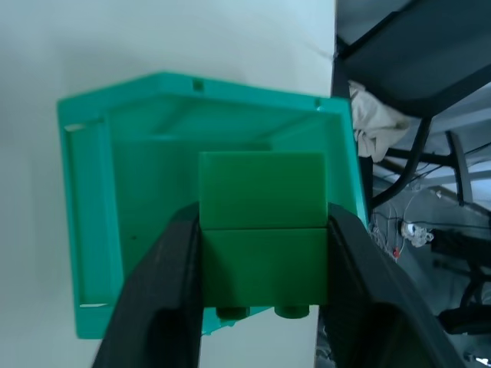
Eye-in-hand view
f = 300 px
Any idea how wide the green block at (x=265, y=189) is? approximately 0.020 meters
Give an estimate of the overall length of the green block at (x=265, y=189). approximately 0.032 meters
